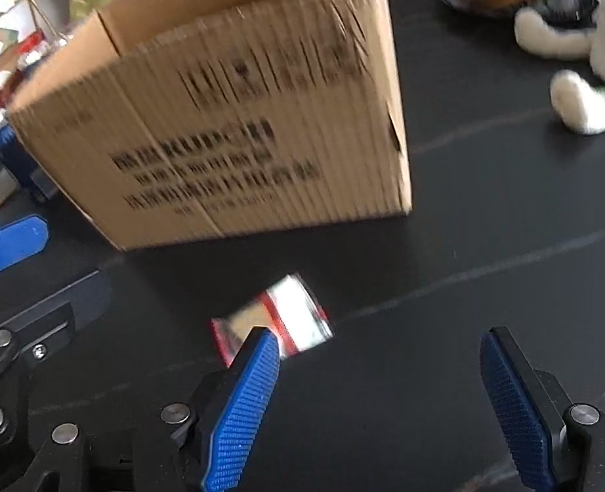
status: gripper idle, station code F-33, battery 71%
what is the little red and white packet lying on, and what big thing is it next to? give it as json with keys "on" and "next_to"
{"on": "dark tabletop", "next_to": "cardboard box"}
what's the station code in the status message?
the station code is F-33.
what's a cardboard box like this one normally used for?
storing or shipping things
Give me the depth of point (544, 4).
0.318 meters
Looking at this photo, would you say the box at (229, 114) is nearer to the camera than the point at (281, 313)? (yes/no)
yes
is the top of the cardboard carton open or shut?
open
